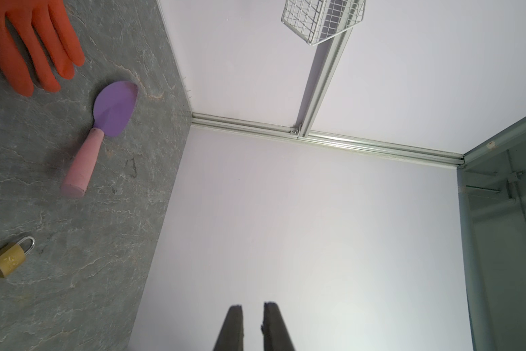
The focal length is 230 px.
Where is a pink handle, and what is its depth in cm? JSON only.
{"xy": [77, 179], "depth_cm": 27.9}
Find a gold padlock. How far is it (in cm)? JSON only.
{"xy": [9, 256], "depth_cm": 23.6}
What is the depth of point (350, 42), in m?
0.499
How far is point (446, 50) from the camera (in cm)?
48.3
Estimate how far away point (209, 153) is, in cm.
79.4
